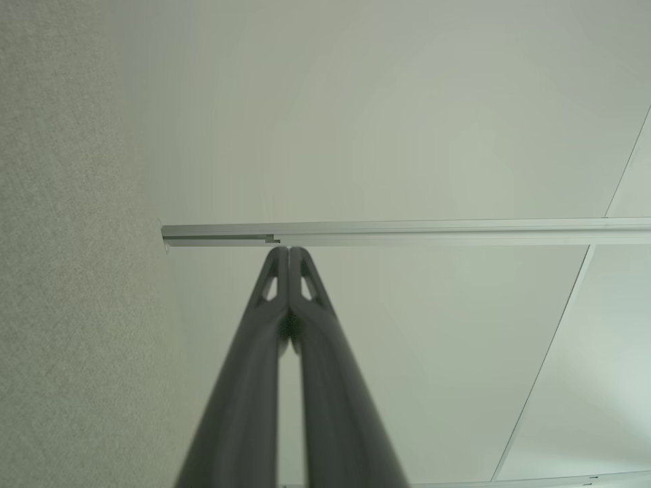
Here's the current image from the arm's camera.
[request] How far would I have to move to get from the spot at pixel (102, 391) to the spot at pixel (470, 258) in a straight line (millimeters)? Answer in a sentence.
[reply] The spot at pixel (470, 258) lies at a distance from the spot at pixel (102, 391) of about 717 millimeters.
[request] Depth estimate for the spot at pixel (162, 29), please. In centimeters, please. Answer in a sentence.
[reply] Measured from the camera, the spot at pixel (162, 29) is 52.9 centimeters away.
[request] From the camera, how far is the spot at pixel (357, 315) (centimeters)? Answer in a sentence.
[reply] In this image, the depth of the spot at pixel (357, 315) is roughly 79.9 centimeters.
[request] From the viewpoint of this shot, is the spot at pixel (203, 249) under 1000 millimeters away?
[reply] yes
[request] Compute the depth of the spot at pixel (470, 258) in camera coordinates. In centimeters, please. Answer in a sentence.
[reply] In this image, the depth of the spot at pixel (470, 258) is roughly 76.0 centimeters.
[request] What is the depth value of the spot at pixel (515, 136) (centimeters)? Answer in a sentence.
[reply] From where the picture was taken, the spot at pixel (515, 136) is about 66.2 centimeters away.
